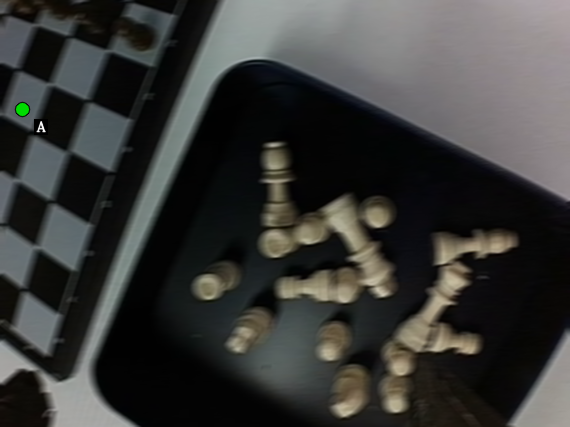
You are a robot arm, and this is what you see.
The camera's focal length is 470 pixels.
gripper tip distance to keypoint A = 24.2cm
